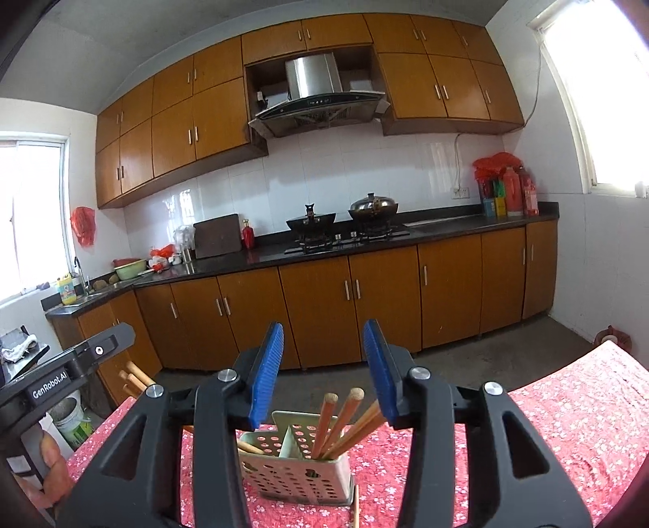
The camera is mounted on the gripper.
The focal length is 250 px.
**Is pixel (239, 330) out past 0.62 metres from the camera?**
yes

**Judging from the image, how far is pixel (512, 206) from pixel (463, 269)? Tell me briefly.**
I get 0.70 metres.

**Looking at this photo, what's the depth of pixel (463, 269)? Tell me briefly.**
Its depth is about 1.26 metres.

